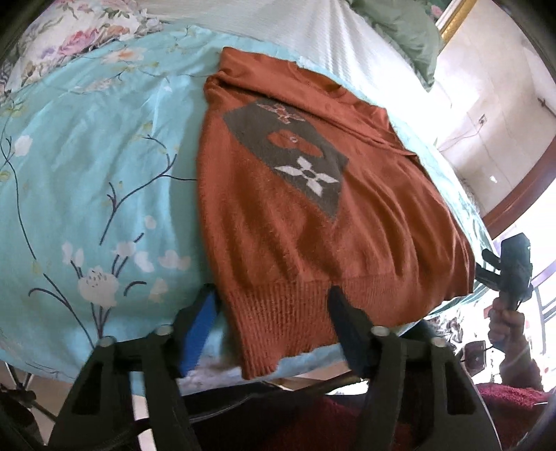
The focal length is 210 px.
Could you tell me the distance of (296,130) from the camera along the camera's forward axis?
10.63 inches

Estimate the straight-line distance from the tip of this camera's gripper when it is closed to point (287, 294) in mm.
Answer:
21

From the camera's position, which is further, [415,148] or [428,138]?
[428,138]

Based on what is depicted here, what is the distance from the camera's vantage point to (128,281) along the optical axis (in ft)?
0.334

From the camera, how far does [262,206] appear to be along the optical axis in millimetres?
174

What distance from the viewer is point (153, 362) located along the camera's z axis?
5.7 cm

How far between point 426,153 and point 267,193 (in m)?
0.716

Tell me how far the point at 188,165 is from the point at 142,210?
5.7cm

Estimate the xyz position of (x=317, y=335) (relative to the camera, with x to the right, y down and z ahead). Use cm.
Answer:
(3.4, 8.2, 15.4)

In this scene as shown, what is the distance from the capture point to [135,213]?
0.394ft

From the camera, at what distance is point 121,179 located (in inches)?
4.96

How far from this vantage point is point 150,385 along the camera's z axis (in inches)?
1.85

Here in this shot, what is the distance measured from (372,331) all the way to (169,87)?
1.073 feet

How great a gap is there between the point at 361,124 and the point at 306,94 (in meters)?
0.138

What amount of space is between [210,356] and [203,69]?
1.301 feet

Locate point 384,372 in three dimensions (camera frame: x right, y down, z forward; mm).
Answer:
(36, 46, 53)

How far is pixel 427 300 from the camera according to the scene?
0.221 meters

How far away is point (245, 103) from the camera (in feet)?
0.828

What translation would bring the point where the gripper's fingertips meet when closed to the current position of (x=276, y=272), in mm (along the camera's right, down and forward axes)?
(2, -7, 19)

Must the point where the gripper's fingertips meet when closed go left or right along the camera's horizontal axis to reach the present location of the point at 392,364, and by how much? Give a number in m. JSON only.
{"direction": "right", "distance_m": 0.040}

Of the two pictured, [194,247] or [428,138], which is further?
[428,138]

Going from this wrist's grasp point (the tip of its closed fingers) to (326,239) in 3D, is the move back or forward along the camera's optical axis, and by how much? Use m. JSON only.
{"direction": "forward", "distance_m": 0.052}

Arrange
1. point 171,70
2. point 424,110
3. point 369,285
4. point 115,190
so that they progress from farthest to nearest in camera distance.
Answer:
point 424,110 → point 171,70 → point 369,285 → point 115,190

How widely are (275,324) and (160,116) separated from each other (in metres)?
0.223

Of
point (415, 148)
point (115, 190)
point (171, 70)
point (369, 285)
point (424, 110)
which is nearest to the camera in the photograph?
point (115, 190)

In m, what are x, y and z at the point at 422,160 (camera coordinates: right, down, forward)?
(0.439, -0.216, 0.502)

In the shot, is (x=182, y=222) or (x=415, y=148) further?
(x=415, y=148)
